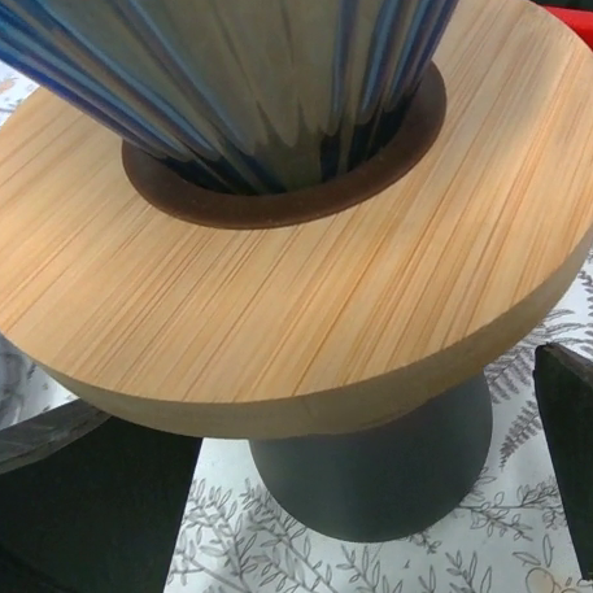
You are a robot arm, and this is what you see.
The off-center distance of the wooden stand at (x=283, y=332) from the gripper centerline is 0.011 metres left.
